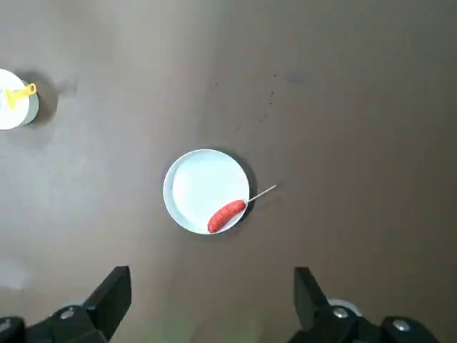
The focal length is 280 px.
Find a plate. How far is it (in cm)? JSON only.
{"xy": [205, 179], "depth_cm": 59.3}
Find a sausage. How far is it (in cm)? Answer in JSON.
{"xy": [232, 209], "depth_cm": 57.6}
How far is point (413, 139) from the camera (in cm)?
56.8
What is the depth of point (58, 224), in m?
0.62
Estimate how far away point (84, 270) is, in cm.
63.6
